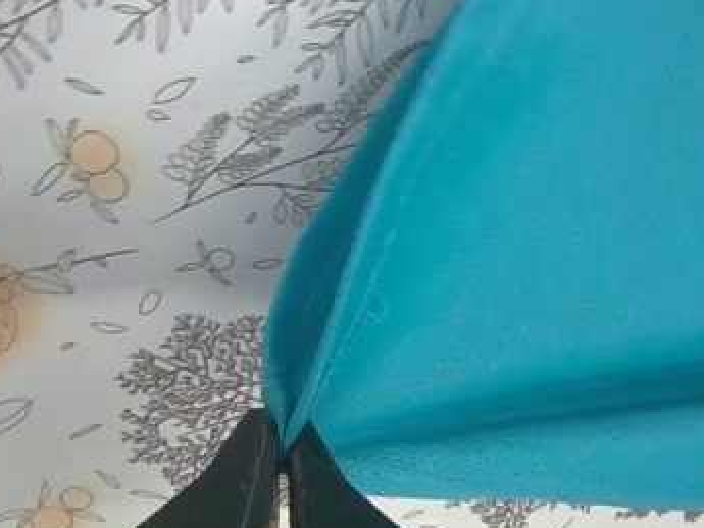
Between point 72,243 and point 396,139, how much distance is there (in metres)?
0.07

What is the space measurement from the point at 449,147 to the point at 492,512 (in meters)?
0.12

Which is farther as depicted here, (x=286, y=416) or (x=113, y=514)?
(x=113, y=514)

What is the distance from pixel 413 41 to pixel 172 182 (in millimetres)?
59

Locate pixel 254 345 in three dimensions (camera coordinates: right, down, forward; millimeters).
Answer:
(-24, 20, 194)

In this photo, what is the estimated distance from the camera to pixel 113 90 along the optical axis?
16.4 cm

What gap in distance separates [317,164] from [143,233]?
0.137 feet

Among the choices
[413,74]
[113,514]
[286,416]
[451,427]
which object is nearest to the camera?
[286,416]

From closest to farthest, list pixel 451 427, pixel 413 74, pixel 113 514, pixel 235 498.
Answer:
pixel 235 498, pixel 413 74, pixel 451 427, pixel 113 514

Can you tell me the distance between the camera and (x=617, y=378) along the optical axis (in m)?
0.20

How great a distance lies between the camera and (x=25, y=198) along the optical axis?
171 mm

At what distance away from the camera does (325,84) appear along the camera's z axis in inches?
6.71

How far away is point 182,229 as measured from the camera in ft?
0.59

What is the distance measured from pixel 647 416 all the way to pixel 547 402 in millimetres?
25

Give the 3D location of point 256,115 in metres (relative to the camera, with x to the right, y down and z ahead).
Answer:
(-0.020, -0.031, 0.171)

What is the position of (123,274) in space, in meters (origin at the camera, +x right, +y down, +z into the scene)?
(-0.053, 0.002, 0.181)

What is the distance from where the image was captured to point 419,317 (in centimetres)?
18.1

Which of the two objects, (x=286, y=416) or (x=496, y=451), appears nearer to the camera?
(x=286, y=416)

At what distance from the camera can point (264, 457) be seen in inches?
4.46

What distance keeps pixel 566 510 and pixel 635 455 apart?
4.5 centimetres

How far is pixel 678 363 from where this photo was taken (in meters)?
0.20

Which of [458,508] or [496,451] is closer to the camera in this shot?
[496,451]

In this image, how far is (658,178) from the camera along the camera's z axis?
0.597 ft
